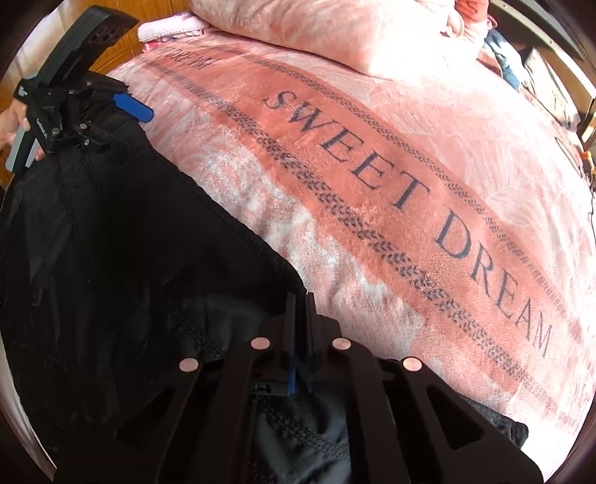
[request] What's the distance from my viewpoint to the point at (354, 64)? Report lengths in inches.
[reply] Around 9.4 inches
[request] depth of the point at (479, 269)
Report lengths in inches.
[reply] Around 5.6 inches
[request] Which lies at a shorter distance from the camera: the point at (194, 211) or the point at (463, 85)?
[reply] The point at (194, 211)
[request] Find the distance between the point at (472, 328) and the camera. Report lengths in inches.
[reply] Around 4.9 inches
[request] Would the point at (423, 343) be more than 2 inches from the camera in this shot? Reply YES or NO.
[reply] YES
